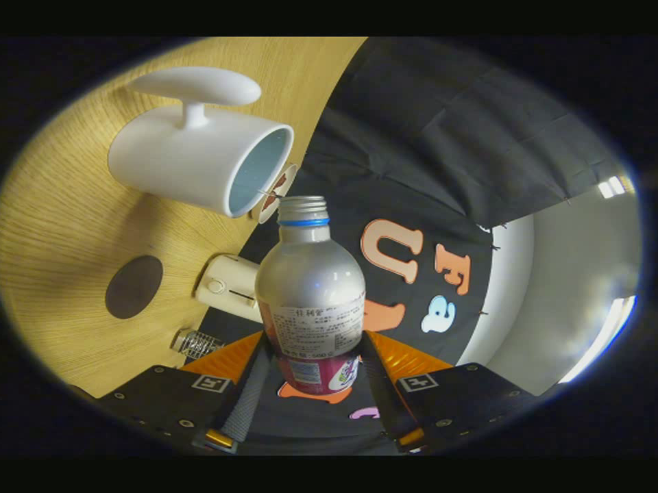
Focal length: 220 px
the dark round coaster near (133, 287) camera distance (centimetres) = 20
the bottle near (310, 295) camera distance (centimetres) = 10
the pale box near (228, 286) camera distance (centimetres) = 43
point (420, 251) camera distance (centimetres) = 99
point (306, 324) camera distance (centimetres) = 10
point (283, 218) camera distance (centimetres) = 11
